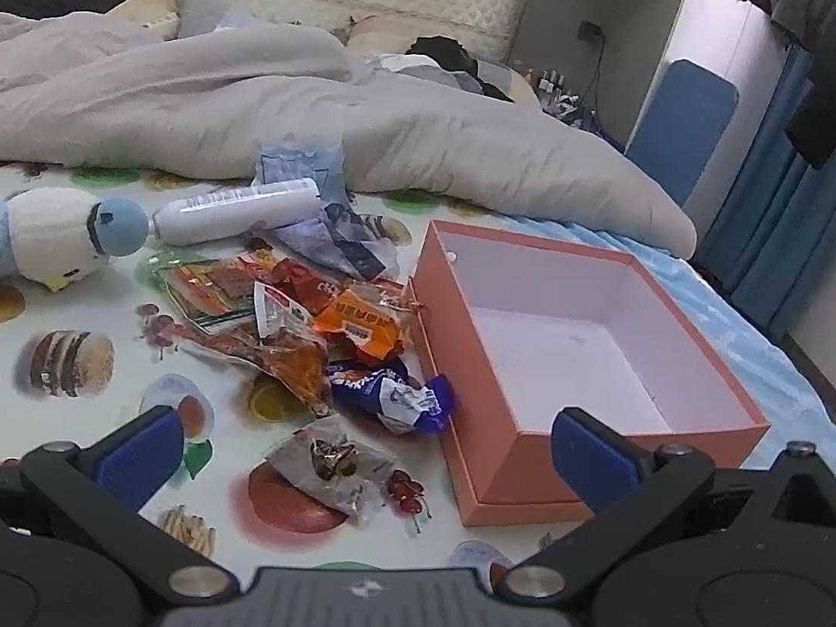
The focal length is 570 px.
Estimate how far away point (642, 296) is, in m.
0.708
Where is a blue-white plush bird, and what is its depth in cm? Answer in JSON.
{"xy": [49, 236], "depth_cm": 52.1}
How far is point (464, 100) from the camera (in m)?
1.157
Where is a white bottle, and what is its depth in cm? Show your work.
Pixel: (270, 205)
Opposite edges: (232, 188), (241, 233)
Apparent span = sqrt((241 - 232)^2 + (233 - 188)^2) = 46 px
Actual span: about 5.9 cm
Distance = focal length * actual span / apparent span = 570 * 5.9 / 46 = 73.1 cm
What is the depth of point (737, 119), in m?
2.047
